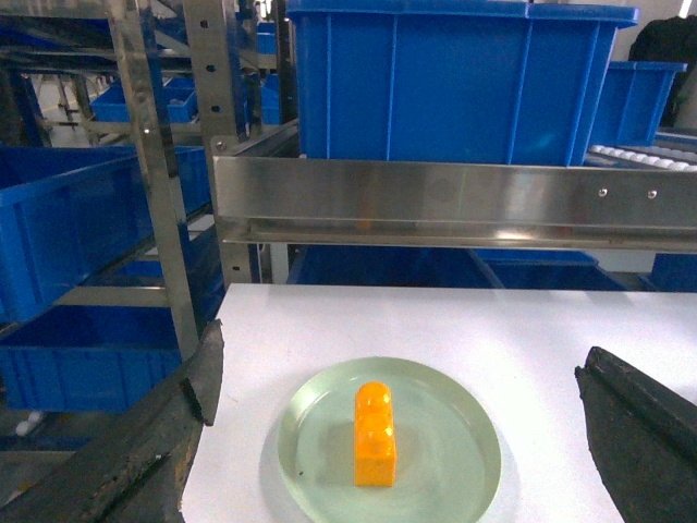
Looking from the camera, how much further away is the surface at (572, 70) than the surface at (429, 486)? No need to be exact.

112 mm

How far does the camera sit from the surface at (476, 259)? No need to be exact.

867 mm

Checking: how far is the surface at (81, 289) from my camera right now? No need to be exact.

700 mm

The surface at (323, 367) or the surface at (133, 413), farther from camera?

The surface at (323, 367)

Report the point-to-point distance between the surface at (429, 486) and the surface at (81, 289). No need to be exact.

630 mm

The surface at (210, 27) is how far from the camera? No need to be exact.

538 mm

